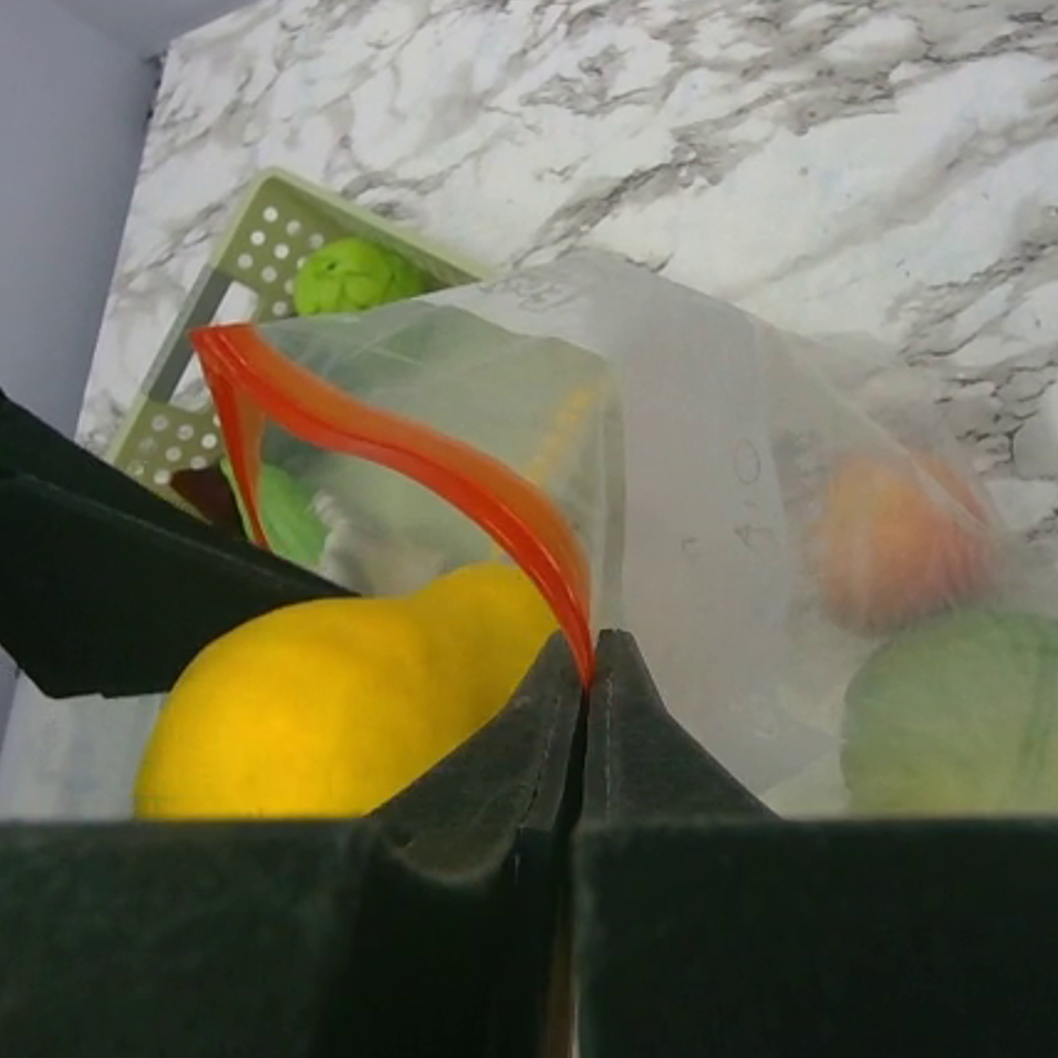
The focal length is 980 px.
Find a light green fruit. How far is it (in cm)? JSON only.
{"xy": [350, 273], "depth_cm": 49.5}
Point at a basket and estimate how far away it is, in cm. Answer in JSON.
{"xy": [291, 216], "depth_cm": 53.9}
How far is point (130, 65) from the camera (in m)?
0.829
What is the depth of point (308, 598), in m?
0.183
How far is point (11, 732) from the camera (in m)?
0.673
